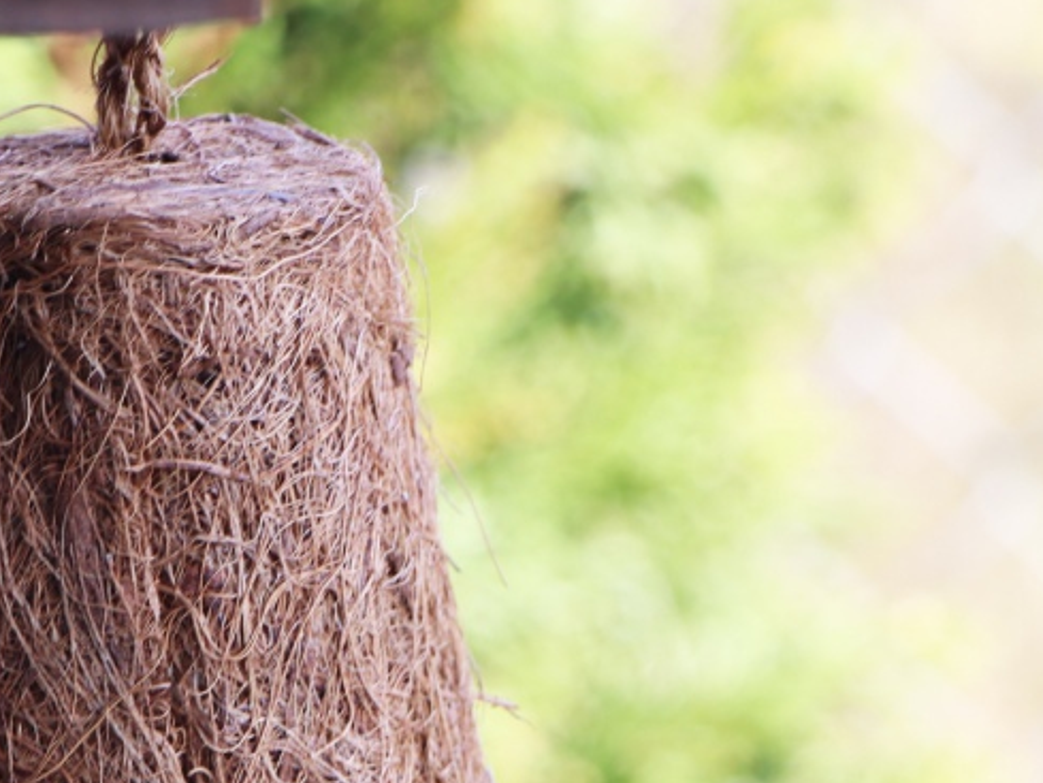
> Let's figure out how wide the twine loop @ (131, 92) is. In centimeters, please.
Maybe 0.8 cm.
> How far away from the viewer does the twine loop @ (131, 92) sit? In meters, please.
0.283 m from the camera.
